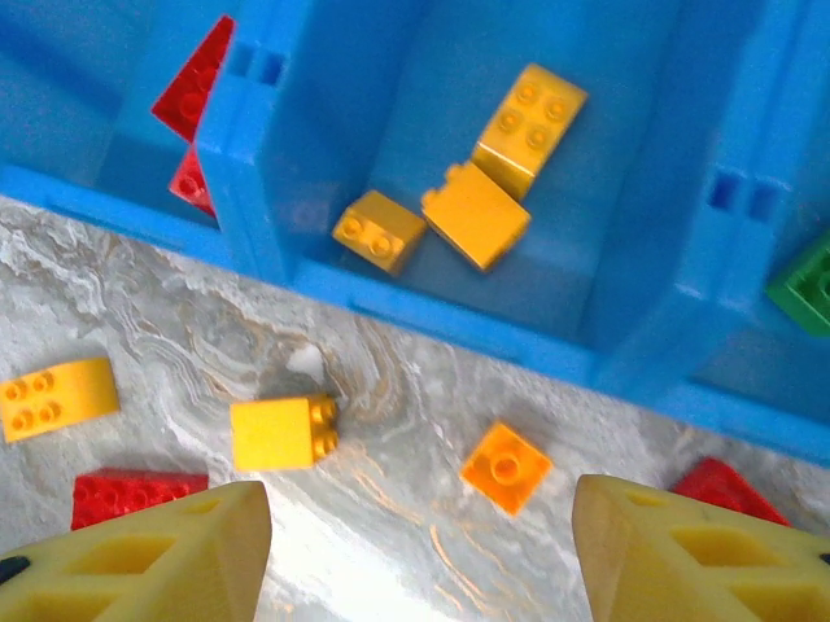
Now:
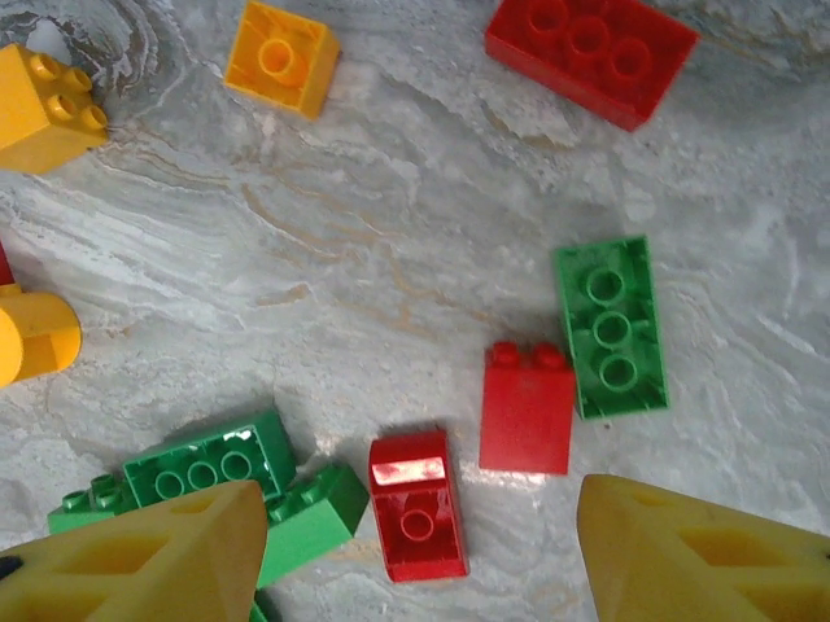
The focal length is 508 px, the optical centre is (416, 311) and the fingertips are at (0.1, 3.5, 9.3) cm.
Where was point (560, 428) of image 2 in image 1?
out of view
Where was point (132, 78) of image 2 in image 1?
[368, 412]
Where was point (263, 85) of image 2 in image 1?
[487, 483]
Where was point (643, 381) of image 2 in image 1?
out of view
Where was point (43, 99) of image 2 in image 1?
[313, 442]
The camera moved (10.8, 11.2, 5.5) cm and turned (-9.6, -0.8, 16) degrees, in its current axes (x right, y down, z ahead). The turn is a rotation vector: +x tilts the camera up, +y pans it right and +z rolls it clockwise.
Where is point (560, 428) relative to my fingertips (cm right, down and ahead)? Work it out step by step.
Match in image 1: out of view, so can't triangulate
Depth by eye ≈ 18.1 cm
Right of the camera = (x − centre x) × depth / focal length = (560 − 416) × 18.1 / 508 = 5.1 cm
Down from the camera = (y − centre y) × depth / focal length = (428 − 311) × 18.1 / 508 = 4.2 cm
From the fingertips = (right, down, depth) − fingertips = (5.1, 4.2, 18.1) − (0.1, 3.5, 9.3) = (5.0, 0.7, 8.8) cm
If I closed now, would that point be between the fingertips? no
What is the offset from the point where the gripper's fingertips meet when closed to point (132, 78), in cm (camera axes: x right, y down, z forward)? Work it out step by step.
Match in image 1: (368, 412)
Lens distortion: small
Corrected for the turn = (368, 412) rotated by (9.6, 0.8, -16) degrees = (393, 335)
Disparity in x = 393 − 132 = 261 px
Pixels from centre = 393 − 416 = -23 px
Depth = (focal length × move right − pixels from centre × move ahead) / disparity = (508 × 10.8 − (-23) × 5.5) / 261 = (5486.4 − (-126.5)) / 261 = 5612.9 / 261 = 21.5 cm
Right of the camera ≈ -12.2 cm
Down from the camera ≈ -10.0 cm
From the fingertips = (right, down, depth) − fingertips = (-12.2, -10.0, 21.5) − (0.1, 3.5, 9.3) = (-12.3, -13.5, 12.2) cm
If I closed now, would that point be between the fingertips? no
